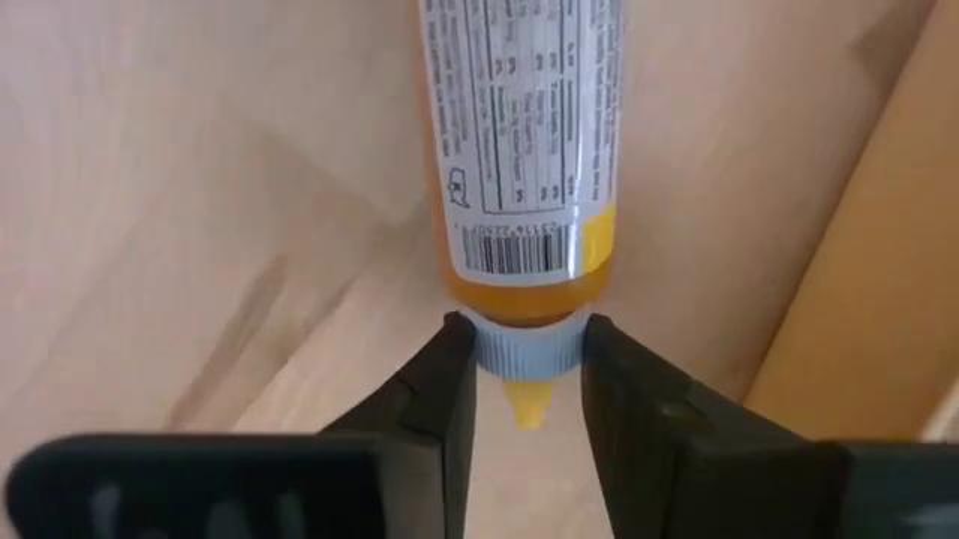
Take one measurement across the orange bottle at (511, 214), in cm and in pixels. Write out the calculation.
True span ≈ 3.3 cm
Endpoints: (433, 214), (616, 214)
Span in pixels = 616 - 433 = 183 px
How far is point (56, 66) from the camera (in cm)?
10.4
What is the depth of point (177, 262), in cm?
11.8
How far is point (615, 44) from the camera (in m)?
0.075
